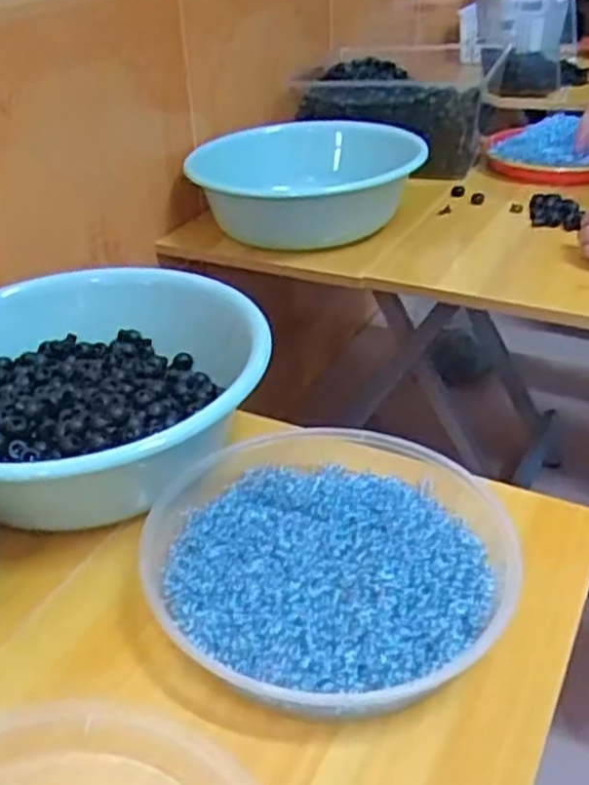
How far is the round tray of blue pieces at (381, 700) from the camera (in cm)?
50.7
